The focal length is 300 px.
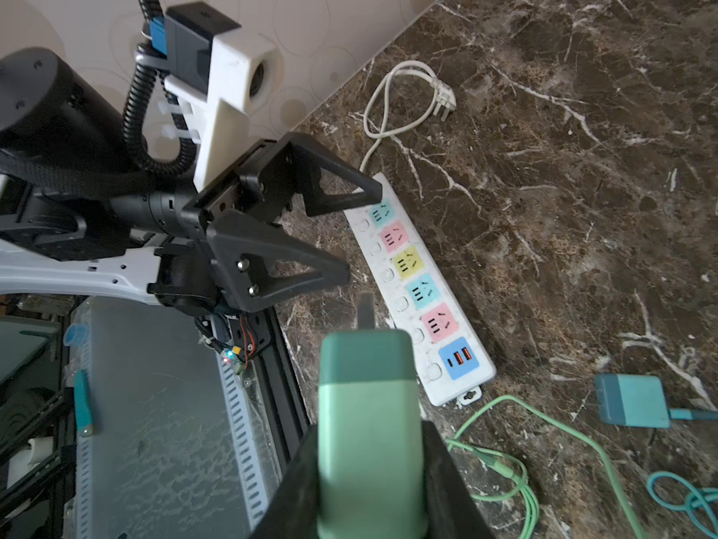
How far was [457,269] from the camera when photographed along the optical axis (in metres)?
0.388

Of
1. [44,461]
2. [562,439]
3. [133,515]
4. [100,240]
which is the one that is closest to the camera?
[100,240]

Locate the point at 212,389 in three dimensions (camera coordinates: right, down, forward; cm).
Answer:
(-24.2, 18.4, 50.8)

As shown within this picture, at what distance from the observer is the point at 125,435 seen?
566 millimetres

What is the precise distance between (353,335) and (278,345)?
0.421 meters

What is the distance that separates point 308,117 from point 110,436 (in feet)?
2.231

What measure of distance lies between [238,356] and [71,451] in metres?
0.430

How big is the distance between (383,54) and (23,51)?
20.53 inches

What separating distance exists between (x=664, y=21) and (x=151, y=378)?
3.066ft

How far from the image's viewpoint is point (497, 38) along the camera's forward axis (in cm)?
46.1

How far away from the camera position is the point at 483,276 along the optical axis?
37.1cm

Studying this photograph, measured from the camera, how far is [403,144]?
0.483 metres

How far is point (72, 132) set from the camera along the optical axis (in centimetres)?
17.5

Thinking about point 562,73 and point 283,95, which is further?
point 283,95

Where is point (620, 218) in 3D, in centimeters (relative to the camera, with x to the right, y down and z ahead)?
(29.3, -5.3, 32.4)

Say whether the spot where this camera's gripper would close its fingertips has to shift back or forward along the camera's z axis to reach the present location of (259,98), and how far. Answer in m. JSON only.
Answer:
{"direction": "forward", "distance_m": 0.083}

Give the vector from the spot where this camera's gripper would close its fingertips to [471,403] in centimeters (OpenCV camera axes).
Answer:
(12.4, 9.2, 24.3)

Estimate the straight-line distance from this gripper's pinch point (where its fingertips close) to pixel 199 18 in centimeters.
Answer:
19.0

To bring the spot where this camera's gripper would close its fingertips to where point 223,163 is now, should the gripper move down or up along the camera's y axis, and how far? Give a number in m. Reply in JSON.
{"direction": "up", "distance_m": 0.116}

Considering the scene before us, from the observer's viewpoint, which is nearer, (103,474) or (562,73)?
(562,73)

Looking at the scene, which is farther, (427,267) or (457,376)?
(427,267)

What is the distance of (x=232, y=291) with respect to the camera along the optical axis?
195 mm

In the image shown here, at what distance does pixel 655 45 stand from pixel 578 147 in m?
0.152

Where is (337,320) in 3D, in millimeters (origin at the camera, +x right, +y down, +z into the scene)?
(-31, 69, 445)

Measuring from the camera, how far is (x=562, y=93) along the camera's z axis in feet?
1.289

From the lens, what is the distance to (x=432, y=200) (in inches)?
17.01

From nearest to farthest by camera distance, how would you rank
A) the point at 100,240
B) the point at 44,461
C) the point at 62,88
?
the point at 62,88 < the point at 100,240 < the point at 44,461
